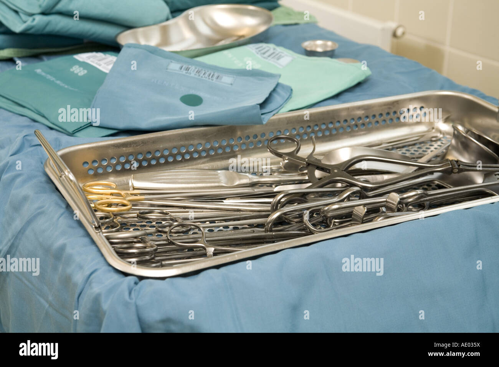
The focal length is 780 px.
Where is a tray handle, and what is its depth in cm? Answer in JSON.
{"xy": [68, 180], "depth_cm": 73.7}
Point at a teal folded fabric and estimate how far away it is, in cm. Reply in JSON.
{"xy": [183, 93], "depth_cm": 96.5}
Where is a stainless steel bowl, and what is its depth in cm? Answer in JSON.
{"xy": [203, 29], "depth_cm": 126.0}
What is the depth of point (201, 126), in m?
0.891
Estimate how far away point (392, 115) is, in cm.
97.1
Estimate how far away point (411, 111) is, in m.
0.977
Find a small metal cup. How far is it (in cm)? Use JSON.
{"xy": [319, 48], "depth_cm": 118.8}
